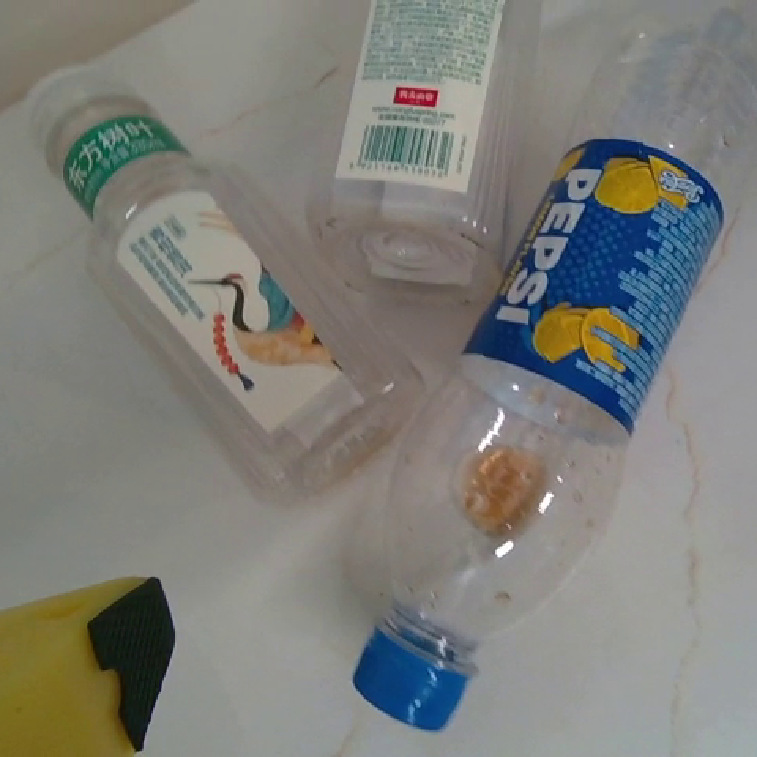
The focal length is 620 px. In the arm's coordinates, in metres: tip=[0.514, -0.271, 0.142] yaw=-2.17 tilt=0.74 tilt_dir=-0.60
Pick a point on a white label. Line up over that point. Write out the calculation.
White label: pixel (426, 128)
Going straight down, the gripper lands at: (476, 588)
Gap right in the image ≈ -0.012 m
Gap up in the image ≈ 0.122 m
Image right, in the arm's axes = (cos(yaw), sin(yaw)) = (cos(-2.17), sin(-2.17)) = (-0.564, -0.826)
Image up, in the arm's axes = (-sin(yaw), cos(yaw)) = (0.826, -0.564)
Move = gap right × image right + gap up × image up = -0.012 × (-0.564, -0.826) + 0.122 × (0.826, -0.564) = (0.108, -0.059) m
Target = tip + move = (0.514, -0.271) + (0.108, -0.059) = (0.622, -0.330) m
Length of the move = √(0.108² + (-0.059)²) = 0.123 m
Lined up to begin with (within 0.02 m)? 0.123 ≥ 0.02, so no
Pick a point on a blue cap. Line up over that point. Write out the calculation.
Blue cap: pixel (413, 680)
Going straight down, the gripper lands at: (476, 588)
Gap right in the image ≈ -0.017 m
Gap up in the image ≈ -0.023 m
Image right, in the arm's axes = (cos(yaw), sin(yaw)) = (cos(-2.17), sin(-2.17)) = (-0.564, -0.826)
Image up, in the arm's axes = (-sin(yaw), cos(yaw)) = (0.826, -0.564)
Move = gap right × image right + gap up × image up = -0.017 × (-0.564, -0.826) + (-0.023) × (0.826, -0.564) = (-0.009, 0.027) m
Target = tip + move = (0.514, -0.271) + (-0.009, 0.027) = (0.505, -0.244) m
Length of the move = √((-0.009)² + 0.027²) = 0.028 m
Lined up to begin with (within 0.02 m)? 0.028 ≥ 0.02, so no
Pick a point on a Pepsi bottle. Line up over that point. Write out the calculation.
Pepsi bottle: pixel (592, 316)
Going straight down, the gripper lands at: (476, 588)
Gap right in the image ≈ 0.031 m
Gap up in the image ≈ 0.070 m
Image right, in the arm's axes = (cos(yaw), sin(yaw)) = (cos(-2.17), sin(-2.17)) = (-0.564, -0.826)
Image up, in the arm's axes = (-sin(yaw), cos(yaw)) = (0.826, -0.564)
Move = gap right × image right + gap up × image up = 0.031 × (-0.564, -0.826) + 0.070 × (0.826, -0.564) = (0.040, -0.065) m
Target = tip + move = (0.514, -0.271) + (0.040, -0.065) = (0.554, -0.336) m
Length of the move = √(0.040² + (-0.065)²) = 0.076 m
Lined up to begin with (within 0.02 m)? 0.076 ≥ 0.02, so no
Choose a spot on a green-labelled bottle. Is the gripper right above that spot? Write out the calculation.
Green-labelled bottle: pixel (215, 302)
Going straight down, the gripper lands at: (476, 588)
Gap right in the image ≈ -0.071 m
Gap up in the image ≈ 0.075 m
Image right, in the arm's axes = (cos(yaw), sin(yaw)) = (cos(-2.17), sin(-2.17)) = (-0.564, -0.826)
Image up, in the arm's axes = (-sin(yaw), cos(yaw)) = (0.826, -0.564)
Move = gap right × image right + gap up × image up = -0.071 × (-0.564, -0.826) + 0.075 × (0.826, -0.564) = (0.102, 0.016) m
Target = tip + move = (0.514, -0.271) + (0.102, 0.016) = (0.616, -0.255) m
Length of the move = √(0.102² + 0.016²) = 0.103 m
Lined up (within 0.02 m)? 0.103 ≥ 0.02, so no
